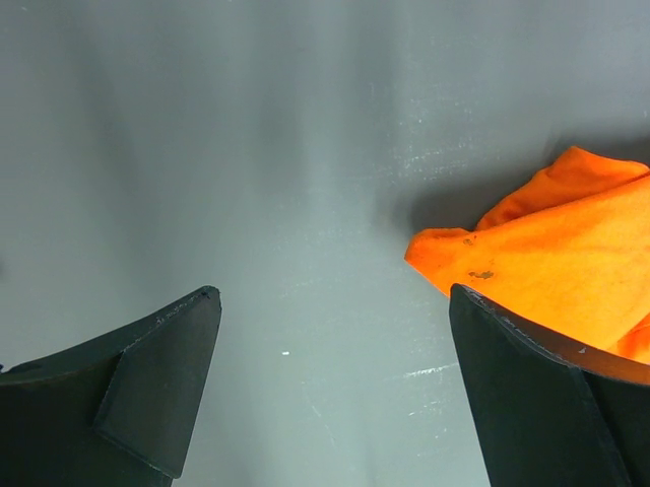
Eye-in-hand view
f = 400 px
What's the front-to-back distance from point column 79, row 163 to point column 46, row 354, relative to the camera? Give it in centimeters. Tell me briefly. It's 3.9 centimeters deeper.
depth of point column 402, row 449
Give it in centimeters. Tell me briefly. Maybe 32.6 centimeters.
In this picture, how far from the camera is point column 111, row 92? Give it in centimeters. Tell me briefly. Close to 18.2 centimeters.
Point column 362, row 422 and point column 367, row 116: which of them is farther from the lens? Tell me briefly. I'd go with point column 362, row 422.
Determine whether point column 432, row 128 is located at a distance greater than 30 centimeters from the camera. No.
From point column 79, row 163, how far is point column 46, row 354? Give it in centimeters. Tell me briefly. Approximately 12.1 centimeters.
